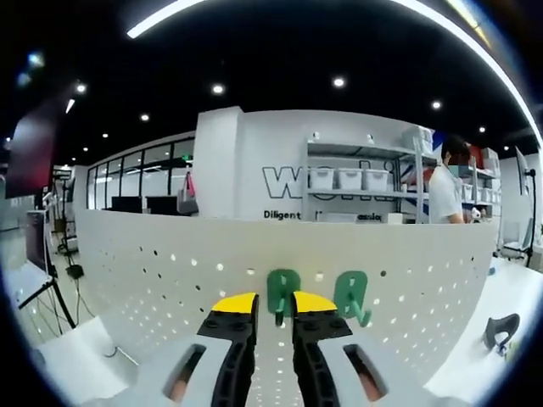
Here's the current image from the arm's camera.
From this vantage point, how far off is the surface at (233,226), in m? Approx. 0.131 m.
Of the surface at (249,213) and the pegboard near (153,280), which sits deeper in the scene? The surface at (249,213).
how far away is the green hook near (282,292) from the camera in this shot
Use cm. Approx. 12.7 cm.
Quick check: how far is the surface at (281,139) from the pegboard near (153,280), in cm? Approx. 264.1 cm.
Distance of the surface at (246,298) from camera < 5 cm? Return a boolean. False
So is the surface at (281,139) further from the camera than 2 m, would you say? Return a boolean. True
